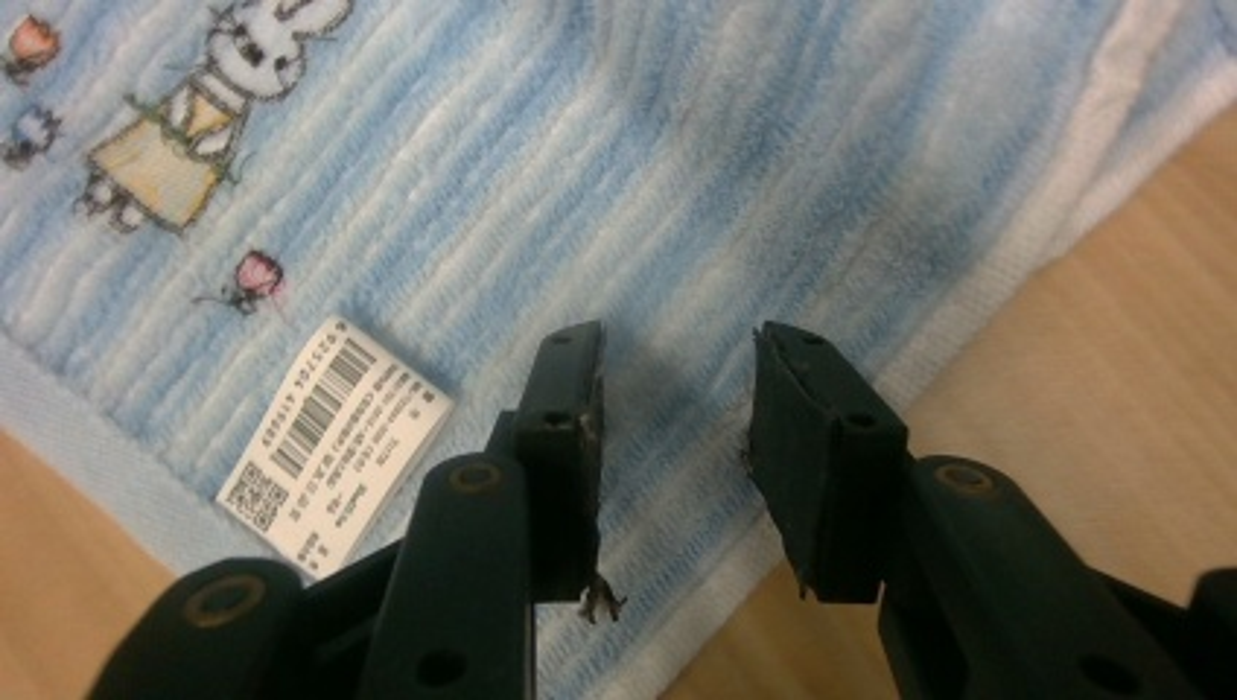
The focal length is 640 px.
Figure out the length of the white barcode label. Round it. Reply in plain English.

About 4 cm, I think.

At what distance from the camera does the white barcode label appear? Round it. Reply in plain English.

Depth: 12 cm.

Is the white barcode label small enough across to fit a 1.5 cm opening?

no

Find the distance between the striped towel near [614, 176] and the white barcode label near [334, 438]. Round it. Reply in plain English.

Just about 7 cm.

